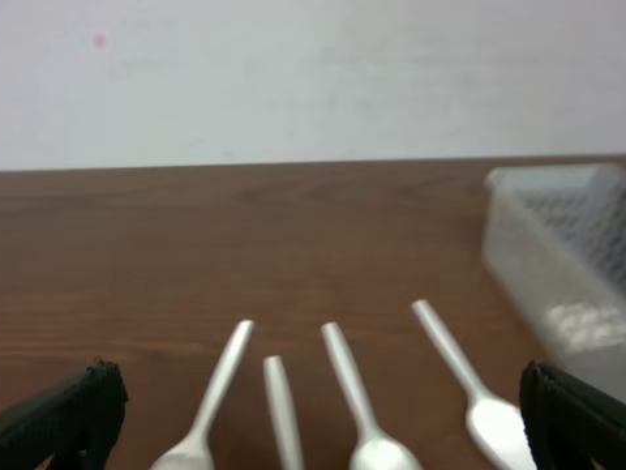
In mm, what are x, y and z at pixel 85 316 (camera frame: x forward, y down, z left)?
(351, 68, 189)

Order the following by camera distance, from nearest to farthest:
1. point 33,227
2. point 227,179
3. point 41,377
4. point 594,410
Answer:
point 594,410 < point 41,377 < point 33,227 < point 227,179

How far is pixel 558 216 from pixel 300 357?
11.23 inches

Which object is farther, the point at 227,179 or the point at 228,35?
the point at 227,179

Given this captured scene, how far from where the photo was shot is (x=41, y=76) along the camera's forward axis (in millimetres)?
515

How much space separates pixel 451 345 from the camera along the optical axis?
325mm

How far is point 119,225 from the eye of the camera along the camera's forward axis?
47.0 centimetres

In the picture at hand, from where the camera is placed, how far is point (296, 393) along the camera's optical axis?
0.950ft

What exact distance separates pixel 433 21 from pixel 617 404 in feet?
1.760

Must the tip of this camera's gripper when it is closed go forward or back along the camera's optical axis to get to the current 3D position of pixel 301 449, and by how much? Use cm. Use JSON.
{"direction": "forward", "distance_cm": 16.1}

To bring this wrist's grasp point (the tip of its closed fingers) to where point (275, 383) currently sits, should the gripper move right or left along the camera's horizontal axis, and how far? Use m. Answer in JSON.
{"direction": "left", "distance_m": 0.026}

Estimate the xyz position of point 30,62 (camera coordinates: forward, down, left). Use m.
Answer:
(0.505, -0.207, 0.338)

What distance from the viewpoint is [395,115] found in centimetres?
57.2

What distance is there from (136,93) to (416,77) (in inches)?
14.09

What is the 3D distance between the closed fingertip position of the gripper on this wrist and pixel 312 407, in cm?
20.2

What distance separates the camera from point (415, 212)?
49.7cm

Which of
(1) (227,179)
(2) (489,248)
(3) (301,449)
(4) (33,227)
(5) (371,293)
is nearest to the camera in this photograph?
(3) (301,449)

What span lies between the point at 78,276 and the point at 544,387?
0.409 m

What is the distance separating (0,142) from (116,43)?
0.214m

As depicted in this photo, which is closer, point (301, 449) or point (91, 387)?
point (91, 387)

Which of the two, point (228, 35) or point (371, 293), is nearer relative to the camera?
point (371, 293)

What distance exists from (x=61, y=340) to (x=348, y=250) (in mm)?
263

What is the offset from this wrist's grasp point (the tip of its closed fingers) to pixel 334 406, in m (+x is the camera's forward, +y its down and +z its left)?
(0.186, 0.080, -0.014)

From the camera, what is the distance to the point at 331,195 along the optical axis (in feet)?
1.736

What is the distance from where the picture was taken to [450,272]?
0.404 m

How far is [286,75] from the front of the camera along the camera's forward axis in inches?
20.95

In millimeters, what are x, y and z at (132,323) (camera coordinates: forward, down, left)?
(345, 72, 147)
